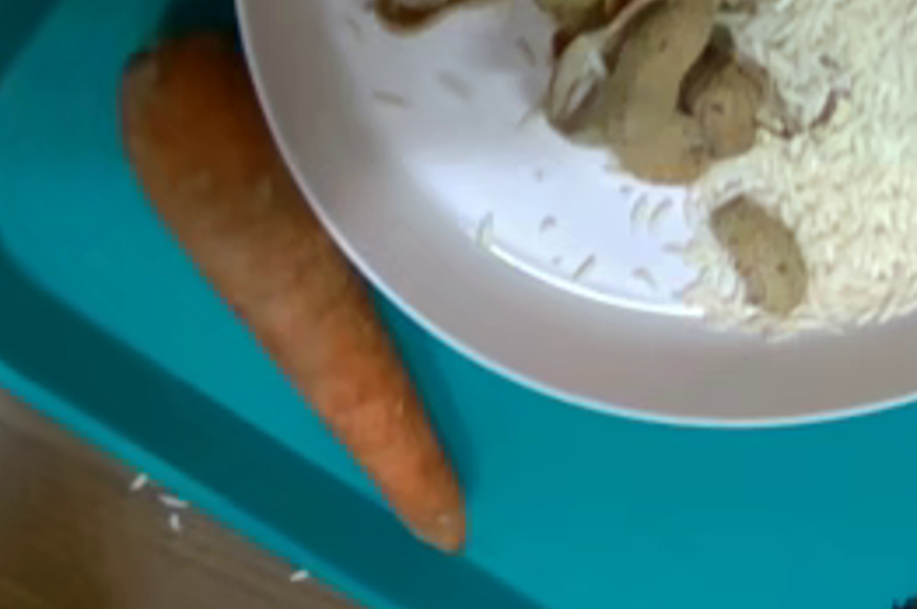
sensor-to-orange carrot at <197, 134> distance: 18.1 centimeters
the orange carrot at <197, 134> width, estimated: 2.0 centimeters
